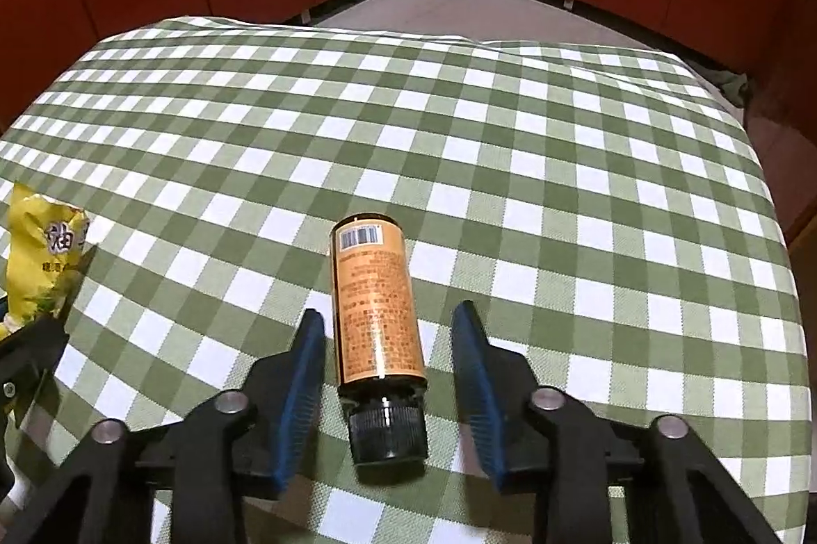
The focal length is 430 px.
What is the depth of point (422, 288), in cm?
13.7
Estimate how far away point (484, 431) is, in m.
0.079
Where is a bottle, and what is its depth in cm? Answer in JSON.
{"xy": [379, 354], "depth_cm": 10.1}
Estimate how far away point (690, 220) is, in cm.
14.7
